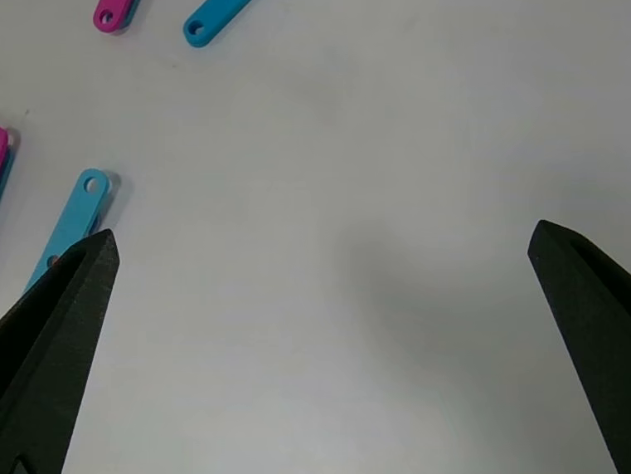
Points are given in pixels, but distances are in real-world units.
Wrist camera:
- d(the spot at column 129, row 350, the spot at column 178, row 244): 65 mm
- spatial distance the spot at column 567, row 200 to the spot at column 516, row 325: 66 mm
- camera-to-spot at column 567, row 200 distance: 270 mm
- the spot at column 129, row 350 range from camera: 292 mm
